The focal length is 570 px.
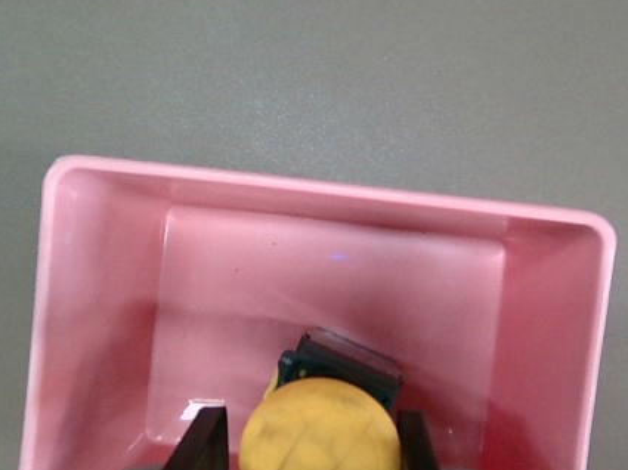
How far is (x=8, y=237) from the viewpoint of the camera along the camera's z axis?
0.221 m

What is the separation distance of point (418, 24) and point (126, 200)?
0.121 meters

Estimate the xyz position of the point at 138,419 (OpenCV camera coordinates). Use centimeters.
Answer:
(-6.3, 6.6, 20.8)

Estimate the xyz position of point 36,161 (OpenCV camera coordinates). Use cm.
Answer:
(-10.4, -2.7, 22.0)

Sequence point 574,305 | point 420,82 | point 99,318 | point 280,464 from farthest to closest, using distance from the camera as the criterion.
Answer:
point 420,82 → point 99,318 → point 574,305 → point 280,464

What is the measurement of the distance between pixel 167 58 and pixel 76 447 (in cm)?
13.6

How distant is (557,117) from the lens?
0.678ft

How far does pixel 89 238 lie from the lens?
16.3 cm

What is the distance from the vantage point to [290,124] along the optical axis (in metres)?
0.213

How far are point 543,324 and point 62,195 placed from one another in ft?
0.459

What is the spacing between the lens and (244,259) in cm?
21.2

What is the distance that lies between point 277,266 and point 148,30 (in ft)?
0.329

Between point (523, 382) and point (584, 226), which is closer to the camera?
point (584, 226)

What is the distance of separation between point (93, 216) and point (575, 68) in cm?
17.4

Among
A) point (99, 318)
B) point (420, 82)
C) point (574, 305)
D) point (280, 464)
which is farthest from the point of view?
point (420, 82)

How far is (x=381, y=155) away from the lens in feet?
0.694

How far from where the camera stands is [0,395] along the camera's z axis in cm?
22.3

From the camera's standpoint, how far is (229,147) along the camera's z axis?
21.5 cm

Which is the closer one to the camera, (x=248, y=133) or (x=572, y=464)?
(x=572, y=464)

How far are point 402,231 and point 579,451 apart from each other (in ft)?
0.310

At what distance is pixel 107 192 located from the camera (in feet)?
0.549

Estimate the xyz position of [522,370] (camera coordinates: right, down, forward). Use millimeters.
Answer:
(68, 44, 181)
